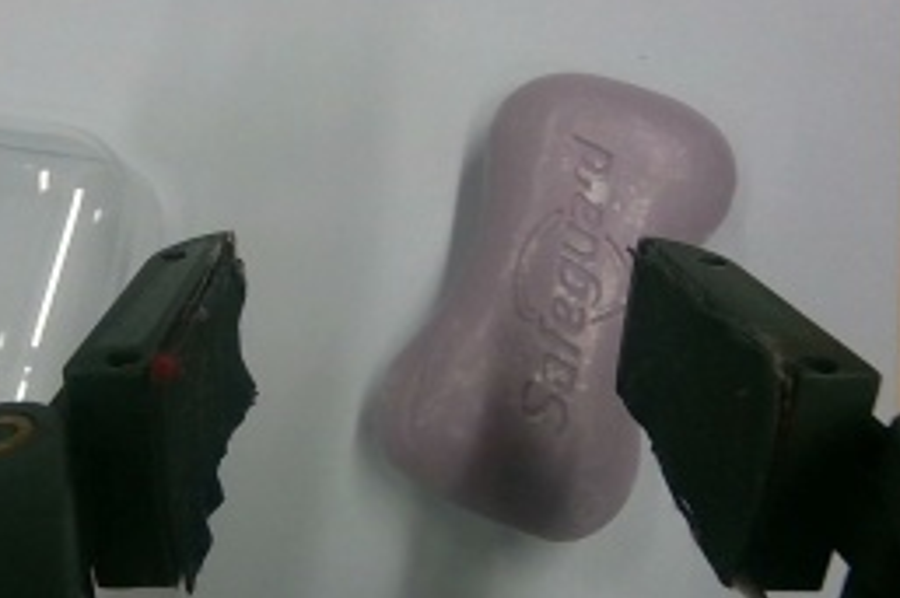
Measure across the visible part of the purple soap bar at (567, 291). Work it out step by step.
Real size ≈ 9.0 cm
Opposite edges: (473, 510), (653, 92)
Size in the image = √((653 − 473)² + (510 − 92)²) = 455 px
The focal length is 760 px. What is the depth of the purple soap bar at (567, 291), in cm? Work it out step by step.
Depth = focal length × real size / size in the image = 760 × 9.0 / 455 = 15.0 cm
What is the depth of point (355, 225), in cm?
18.3
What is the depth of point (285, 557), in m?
0.167
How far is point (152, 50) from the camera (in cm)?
20.3
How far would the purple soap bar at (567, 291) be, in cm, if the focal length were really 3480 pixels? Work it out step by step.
Depth = focal length × real size / size in the image = 3480 × 9.0 / 455 = 68.8 cm
